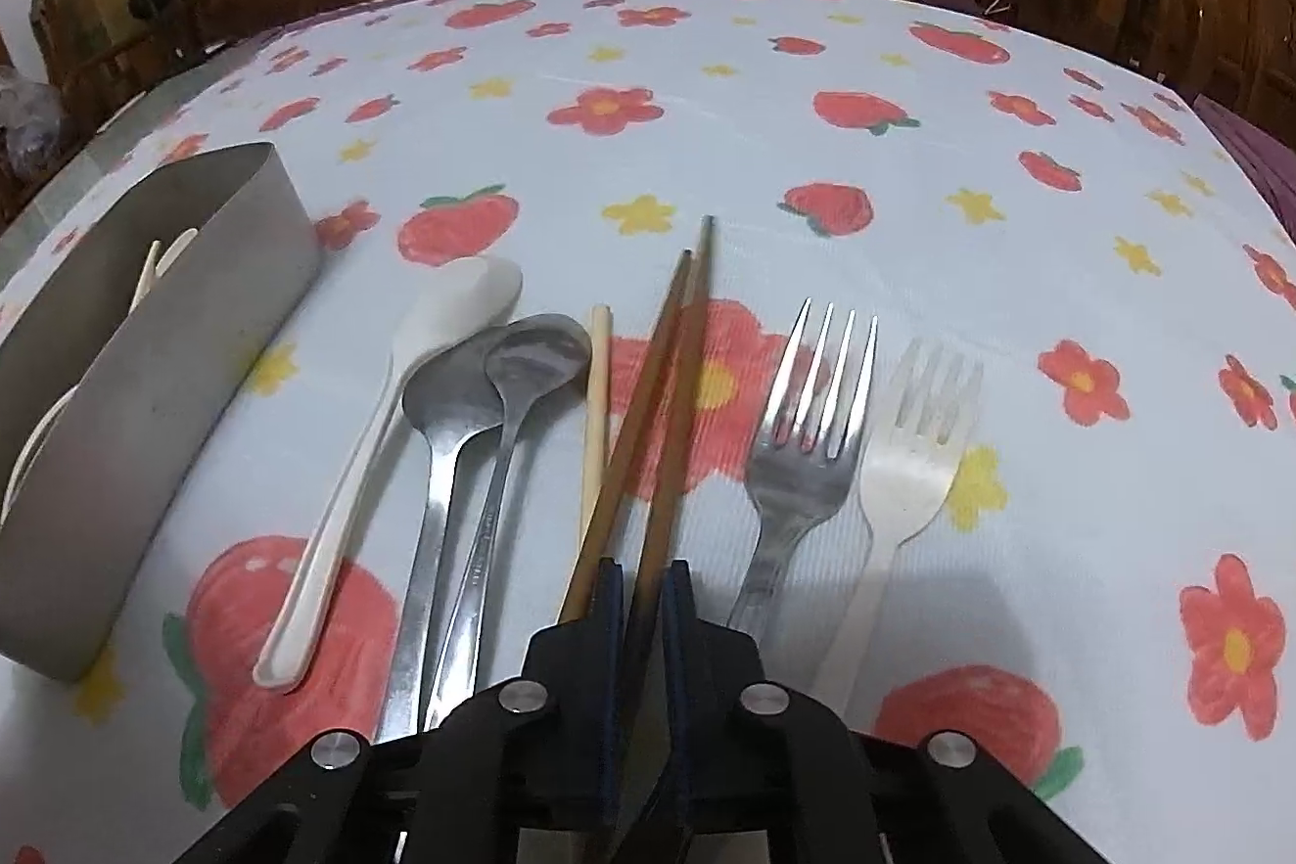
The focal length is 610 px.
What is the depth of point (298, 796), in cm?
5.4
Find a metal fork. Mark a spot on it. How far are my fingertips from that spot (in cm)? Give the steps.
Where the fingertips would meet: pixel (647, 598), depth: about 12.9 cm
Metal fork: pixel (800, 467), depth: about 14.5 cm
Forward = object depth - fingertip depth = 14.5 - 12.9 = 1.6 cm
Right of the fingertips: about 3.8 cm
Down from the fingertips: about -2.8 cm
Straight-line distance = sqrt(forward^2 + right^2 + down^2) = sqrt(1.6^2 + 3.8^2 + (-2.8)^2) = 5.0 cm
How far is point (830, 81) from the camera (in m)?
0.28
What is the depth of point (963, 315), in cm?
17.2
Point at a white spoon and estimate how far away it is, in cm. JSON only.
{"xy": [462, 295], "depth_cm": 18.0}
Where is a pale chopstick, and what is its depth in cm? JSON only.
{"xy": [598, 401], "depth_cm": 15.9}
